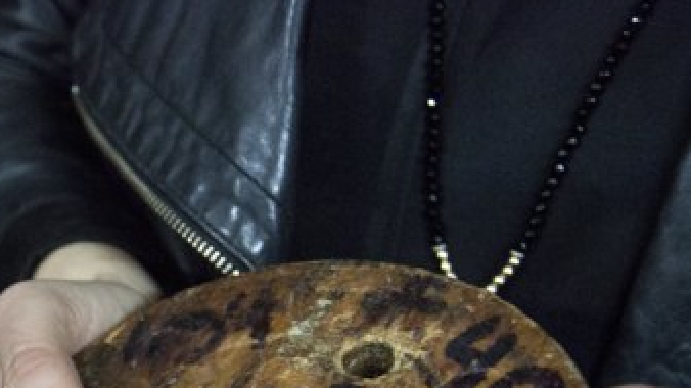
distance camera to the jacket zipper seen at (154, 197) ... 79.2 cm
